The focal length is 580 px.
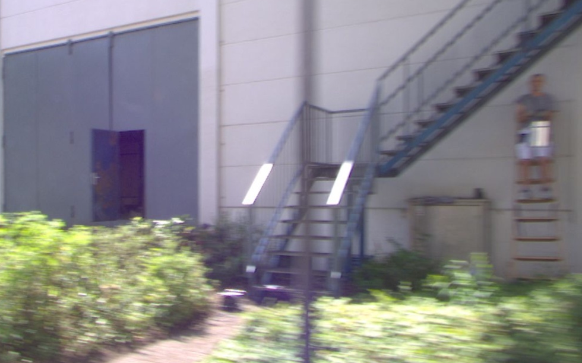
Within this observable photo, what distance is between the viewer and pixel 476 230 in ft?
30.5

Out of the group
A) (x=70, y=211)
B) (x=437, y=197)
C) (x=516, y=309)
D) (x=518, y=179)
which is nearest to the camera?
(x=516, y=309)

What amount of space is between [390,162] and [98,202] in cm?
616

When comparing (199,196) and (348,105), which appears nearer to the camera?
(348,105)

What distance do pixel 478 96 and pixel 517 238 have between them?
1.99 meters

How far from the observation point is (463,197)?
31.7ft

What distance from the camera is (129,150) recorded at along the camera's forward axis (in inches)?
579

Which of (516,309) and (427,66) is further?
(427,66)

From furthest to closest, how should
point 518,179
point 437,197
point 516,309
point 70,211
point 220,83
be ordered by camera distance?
point 70,211 → point 220,83 → point 437,197 → point 518,179 → point 516,309

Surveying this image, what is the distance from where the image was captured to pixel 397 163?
871 centimetres

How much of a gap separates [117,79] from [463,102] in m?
6.98

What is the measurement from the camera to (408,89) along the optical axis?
391 inches

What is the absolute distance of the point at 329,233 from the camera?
10.4 m

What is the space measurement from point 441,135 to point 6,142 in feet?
33.5

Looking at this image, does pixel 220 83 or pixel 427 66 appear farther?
pixel 220 83

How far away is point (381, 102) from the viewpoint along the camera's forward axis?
8.69 metres

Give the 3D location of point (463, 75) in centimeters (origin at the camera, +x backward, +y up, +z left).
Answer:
(-964, 157, -258)

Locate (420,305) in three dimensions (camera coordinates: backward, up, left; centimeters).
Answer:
(-635, -124, -132)

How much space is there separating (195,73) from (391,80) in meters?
3.90

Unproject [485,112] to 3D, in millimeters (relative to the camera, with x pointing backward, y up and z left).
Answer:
(-9566, 991, -2888)

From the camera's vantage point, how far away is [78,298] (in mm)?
5544

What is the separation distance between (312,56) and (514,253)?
692cm

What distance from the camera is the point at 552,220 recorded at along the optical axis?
8.64 metres
